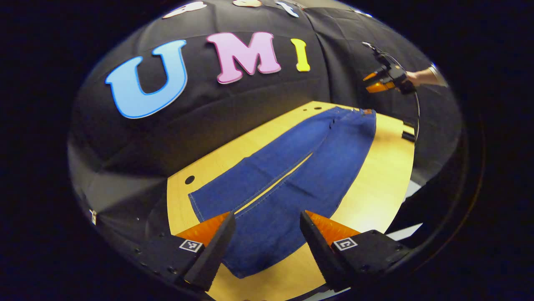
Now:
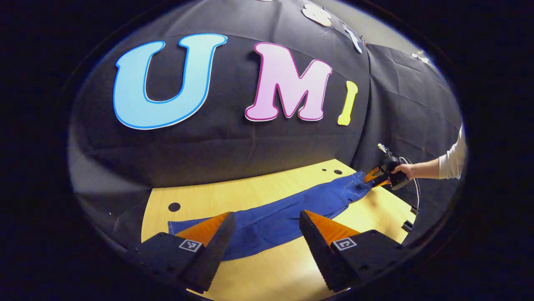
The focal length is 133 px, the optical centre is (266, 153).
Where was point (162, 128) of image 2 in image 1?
[161, 110]
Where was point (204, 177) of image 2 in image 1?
[206, 145]
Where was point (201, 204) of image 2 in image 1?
[213, 167]
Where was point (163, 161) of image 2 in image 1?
[167, 141]
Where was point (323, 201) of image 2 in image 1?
[315, 129]
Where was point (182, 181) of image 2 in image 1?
[189, 157]
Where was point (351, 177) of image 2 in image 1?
[334, 110]
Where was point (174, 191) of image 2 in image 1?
[185, 170]
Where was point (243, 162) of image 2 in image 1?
[233, 121]
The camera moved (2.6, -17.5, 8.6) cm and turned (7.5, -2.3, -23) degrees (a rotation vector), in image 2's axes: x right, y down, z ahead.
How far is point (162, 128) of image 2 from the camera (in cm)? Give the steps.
Same point in image 1: (161, 110)
Lens distortion: too large to triangulate
Estimated depth ≈ 29.4 cm
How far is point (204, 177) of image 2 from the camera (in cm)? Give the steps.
Same point in image 1: (206, 145)
Lens distortion: too large to triangulate
Estimated depth ≈ 49.8 cm
